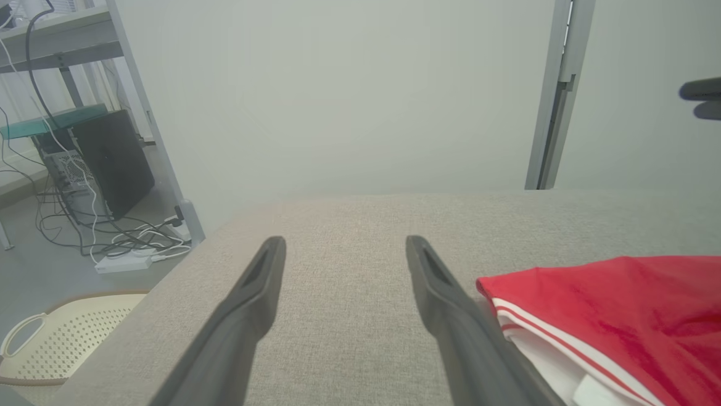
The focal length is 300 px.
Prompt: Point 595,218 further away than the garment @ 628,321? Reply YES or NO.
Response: YES

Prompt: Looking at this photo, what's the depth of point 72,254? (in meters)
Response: About 1.153 m from the camera.

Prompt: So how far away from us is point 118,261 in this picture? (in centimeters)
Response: It's 104.7 cm away.

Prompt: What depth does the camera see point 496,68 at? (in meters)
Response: I'd say 0.622 m.

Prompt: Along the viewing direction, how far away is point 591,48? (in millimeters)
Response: The depth is 589 mm.

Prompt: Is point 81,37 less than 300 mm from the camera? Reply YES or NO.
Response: NO

